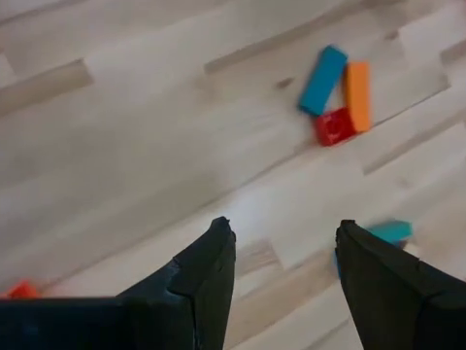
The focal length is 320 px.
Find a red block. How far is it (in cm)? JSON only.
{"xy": [334, 126], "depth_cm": 31.6}
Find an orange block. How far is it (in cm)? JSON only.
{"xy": [357, 68], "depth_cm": 32.9}
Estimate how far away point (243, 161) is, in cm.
31.3
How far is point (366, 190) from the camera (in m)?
0.351
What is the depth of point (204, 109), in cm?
30.1
